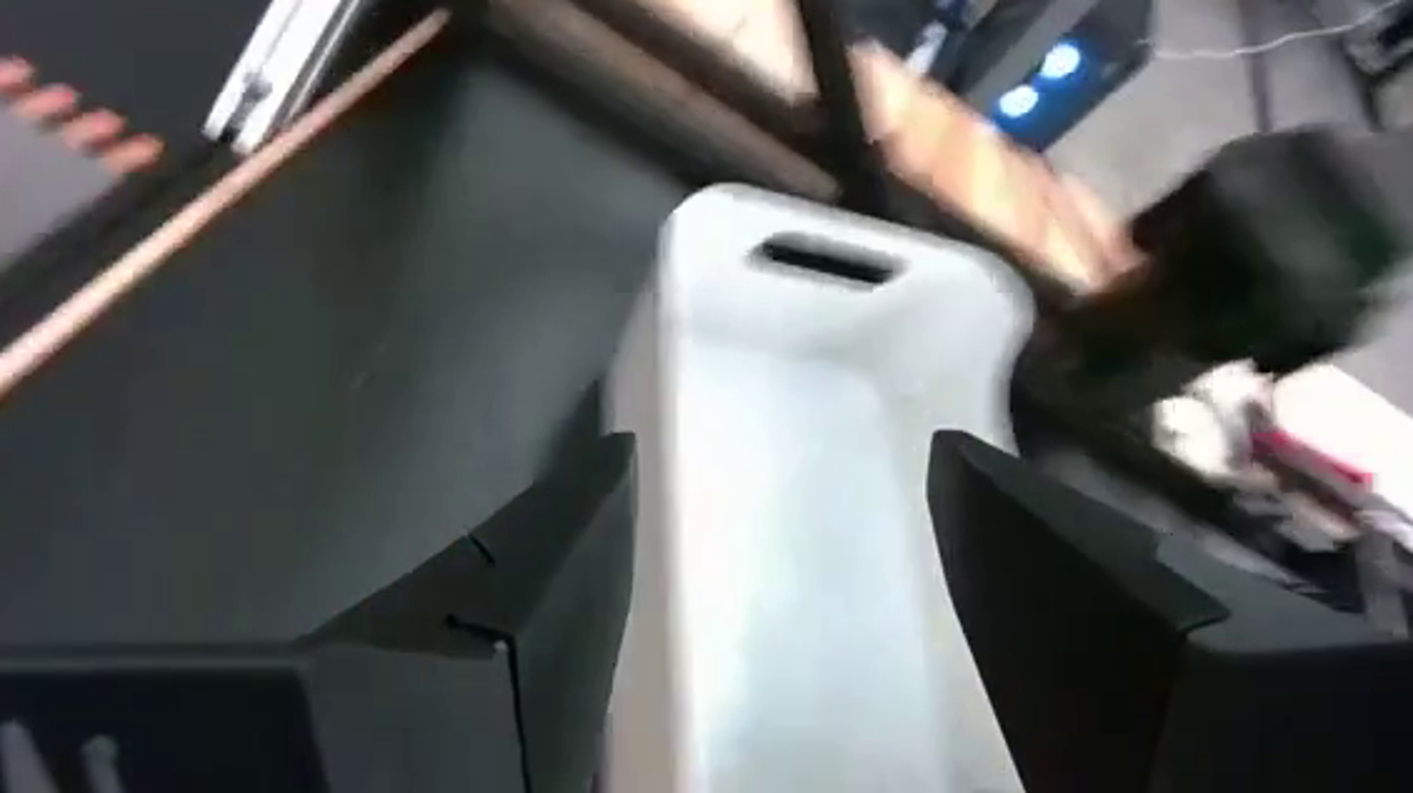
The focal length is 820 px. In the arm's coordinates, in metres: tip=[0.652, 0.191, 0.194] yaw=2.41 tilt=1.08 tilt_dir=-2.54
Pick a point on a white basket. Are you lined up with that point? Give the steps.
White basket: pixel (796, 371)
Going straight down, the gripper lands at: (518, 748)
Offset right in the image ~ 0.093 m
Offset up in the image ~ 0.156 m
Image right, in the arm's axes = (cos(yaw), sin(yaw)) = (cos(2.41), sin(2.41)) = (-0.744, 0.668)
Image up, in the arm's axes = (-sin(yaw), cos(yaw)) = (-0.668, -0.744)
Move = offset right * image right + offset up * image up = 0.093 * (-0.744, 0.668) + 0.156 * (-0.668, -0.744) = (-0.173, -0.054) m
New position = tip + move = (0.652, 0.191) + (-0.173, -0.054) = (0.479, 0.137) m
Length of the move = sqrt((-0.173)**2 + (-0.054)**2) = 0.181 m
Lined up (within 0.02 m)? 0.181 >= 0.02, so no
